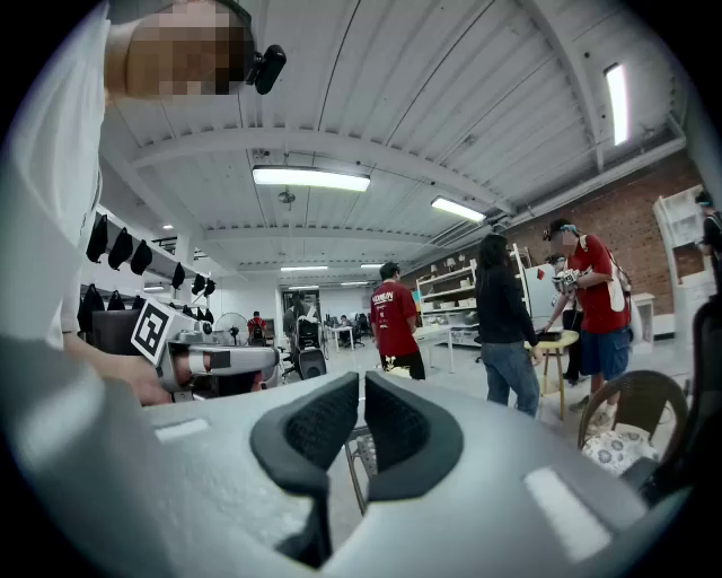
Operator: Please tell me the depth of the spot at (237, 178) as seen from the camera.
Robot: 1.574 meters
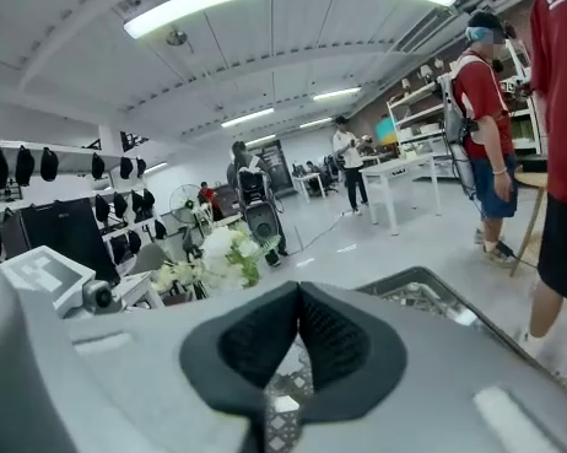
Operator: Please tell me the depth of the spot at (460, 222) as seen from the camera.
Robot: 1.525 meters
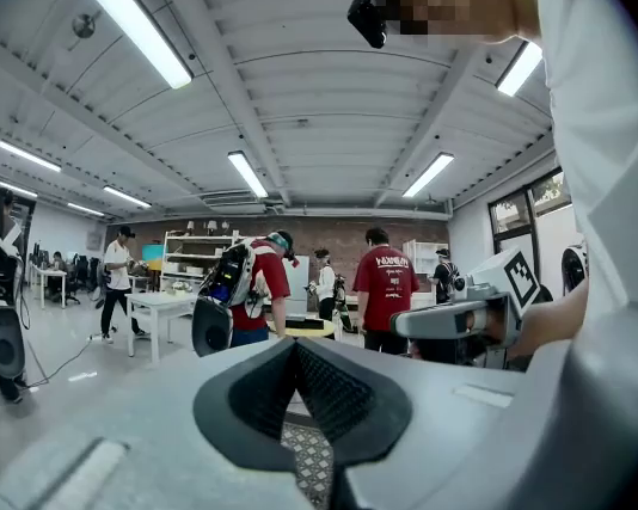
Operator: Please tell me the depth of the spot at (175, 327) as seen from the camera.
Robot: 2.532 meters
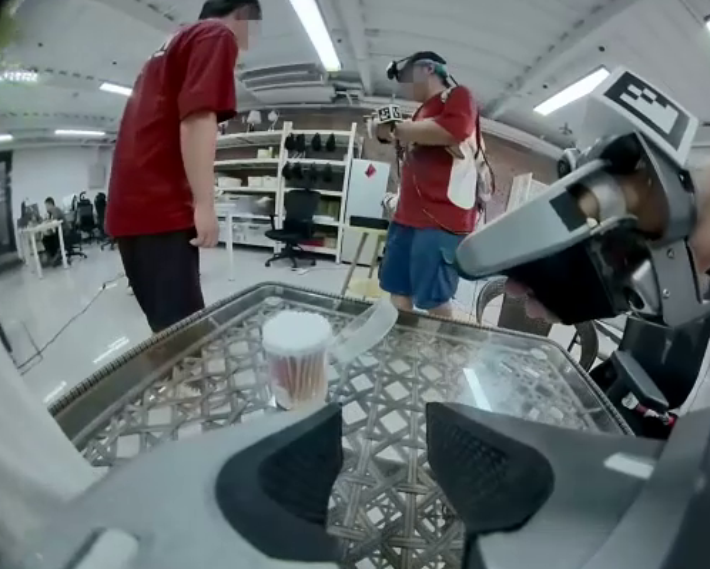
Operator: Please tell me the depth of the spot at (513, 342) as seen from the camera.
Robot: 0.315 meters
